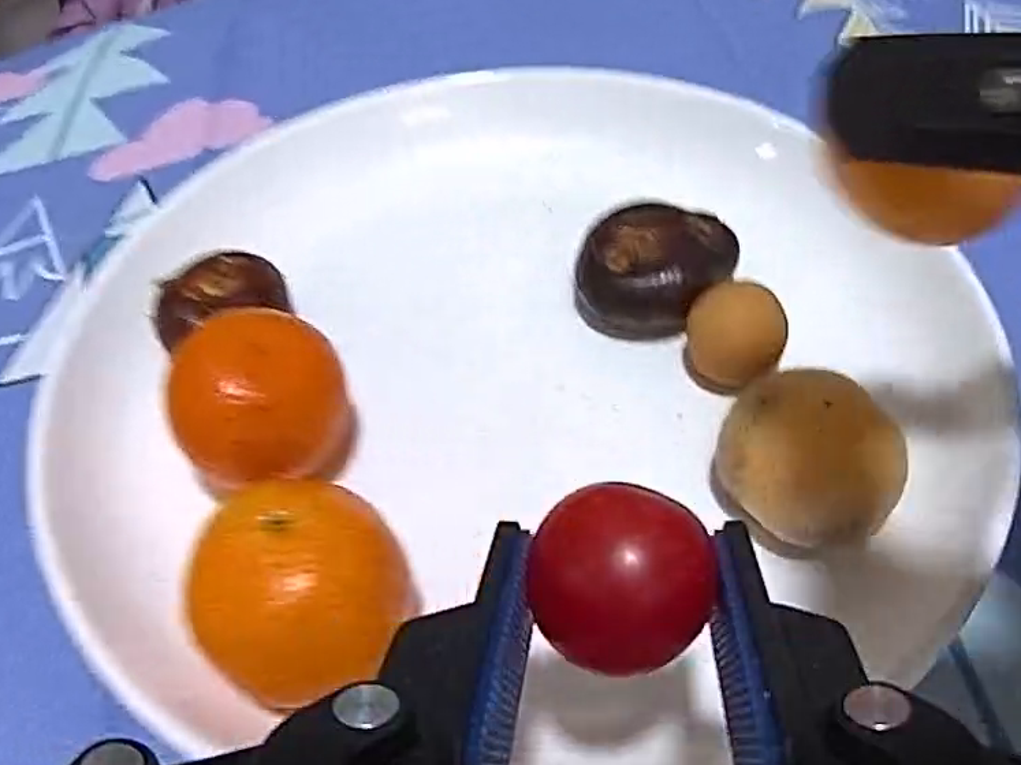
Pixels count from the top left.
Input: Taking the white plate at pixel (412, 181) as the fixed target, in which direction, right or left, must the small tan ball travel within the frame?
Output: left
Input: The white plate at pixel (412, 181) is where the larger tan fruit at pixel (811, 458) needs to go. Does it have to move closer to the camera or farther from the camera?
Output: farther
Input: If you use the larger tan fruit at pixel (811, 458) as a reference, is the white plate at pixel (412, 181) on the left or the right in the photo?
Output: left
Input: Relative position in the image: is the larger tan fruit at pixel (811, 458) right or left of the red tomato at pixel (622, 594)?
Output: right
